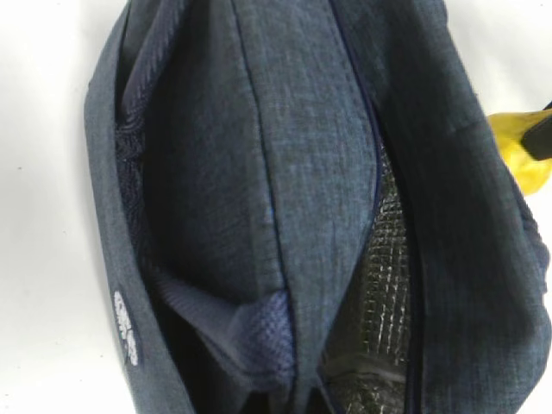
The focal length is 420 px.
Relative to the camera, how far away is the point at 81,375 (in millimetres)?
267

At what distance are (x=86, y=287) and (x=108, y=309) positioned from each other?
20 millimetres

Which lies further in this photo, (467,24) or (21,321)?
(467,24)

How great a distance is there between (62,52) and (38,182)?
4.02 inches

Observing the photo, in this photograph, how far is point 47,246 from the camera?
28.0 centimetres

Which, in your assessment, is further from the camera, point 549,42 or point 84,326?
point 549,42

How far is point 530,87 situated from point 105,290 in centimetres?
48.6

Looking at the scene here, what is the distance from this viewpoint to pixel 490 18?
49.7 cm

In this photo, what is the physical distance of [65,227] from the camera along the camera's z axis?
0.287m

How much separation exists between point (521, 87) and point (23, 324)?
0.522 meters

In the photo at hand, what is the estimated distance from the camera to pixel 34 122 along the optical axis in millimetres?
299

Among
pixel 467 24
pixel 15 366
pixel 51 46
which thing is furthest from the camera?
pixel 467 24

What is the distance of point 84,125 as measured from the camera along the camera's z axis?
307 millimetres

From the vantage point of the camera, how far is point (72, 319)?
0.899 ft

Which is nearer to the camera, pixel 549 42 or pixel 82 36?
pixel 82 36

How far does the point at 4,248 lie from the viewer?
0.272 m

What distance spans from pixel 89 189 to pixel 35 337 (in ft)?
0.328

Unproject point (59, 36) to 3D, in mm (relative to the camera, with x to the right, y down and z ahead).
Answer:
(-163, -118, 321)

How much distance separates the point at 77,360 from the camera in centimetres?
26.9

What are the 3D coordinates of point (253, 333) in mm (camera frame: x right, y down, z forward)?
(-5, 31, 95)

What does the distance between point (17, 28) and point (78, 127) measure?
87mm

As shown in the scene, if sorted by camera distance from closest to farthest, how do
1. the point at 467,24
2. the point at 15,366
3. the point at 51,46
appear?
the point at 15,366
the point at 51,46
the point at 467,24

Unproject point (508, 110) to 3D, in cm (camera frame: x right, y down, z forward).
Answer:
(25.1, -9.0, 46.4)
